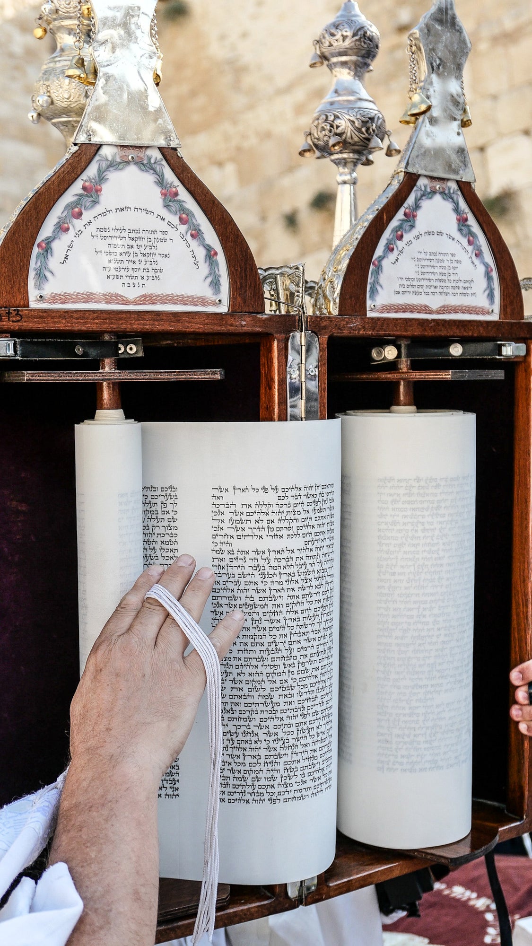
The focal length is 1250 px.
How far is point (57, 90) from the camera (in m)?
1.427
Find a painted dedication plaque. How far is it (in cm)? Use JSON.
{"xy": [129, 241], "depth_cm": 110.1}
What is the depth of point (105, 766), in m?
1.033
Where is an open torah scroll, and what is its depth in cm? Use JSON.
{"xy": [295, 623], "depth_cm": 117.2}
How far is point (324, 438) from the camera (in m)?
1.171
